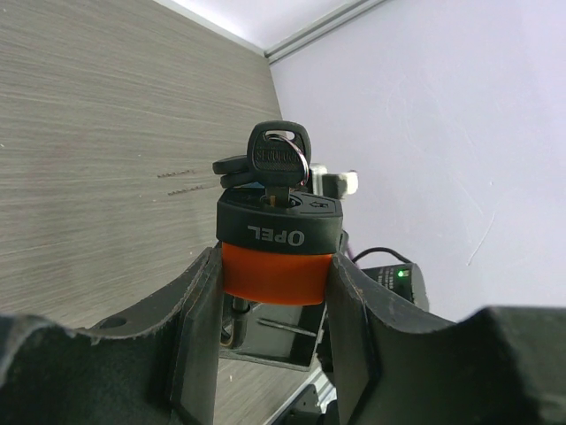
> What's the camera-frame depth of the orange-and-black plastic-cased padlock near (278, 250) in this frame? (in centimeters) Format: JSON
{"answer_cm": 12.3}
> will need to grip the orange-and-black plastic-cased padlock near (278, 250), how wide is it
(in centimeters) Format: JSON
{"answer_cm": 4.3}
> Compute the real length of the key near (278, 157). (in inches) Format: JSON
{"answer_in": 1.2}
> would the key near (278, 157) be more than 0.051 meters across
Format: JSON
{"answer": false}
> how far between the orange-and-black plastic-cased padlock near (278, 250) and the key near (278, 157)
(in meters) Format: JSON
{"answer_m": 0.033}
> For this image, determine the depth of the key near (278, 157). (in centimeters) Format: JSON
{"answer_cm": 12.0}
